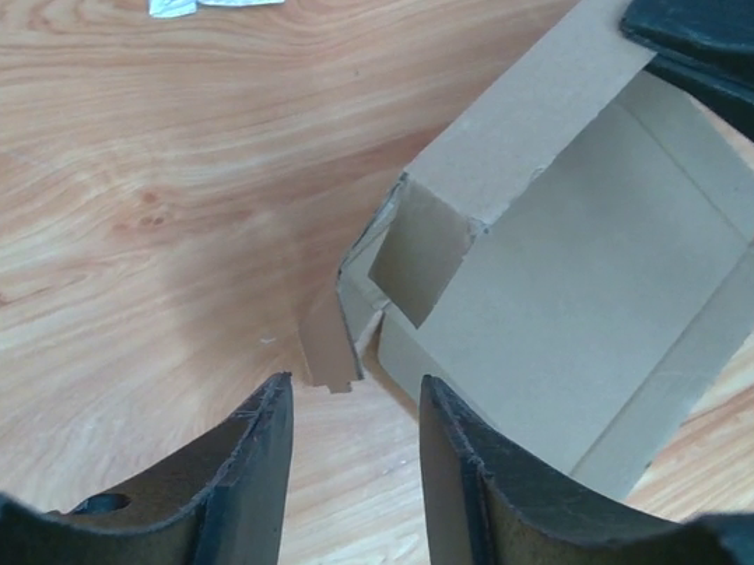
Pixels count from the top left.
how far away is the plain brown corrugated paper box seen at (565,279) from the camera in this shot
Options: 33 centimeters | 16 centimeters | 137 centimeters | 68 centimeters
33 centimeters
Do you need to move left to be aligned with the plain brown corrugated paper box seen at (565,279)?
Options: Yes | No
No
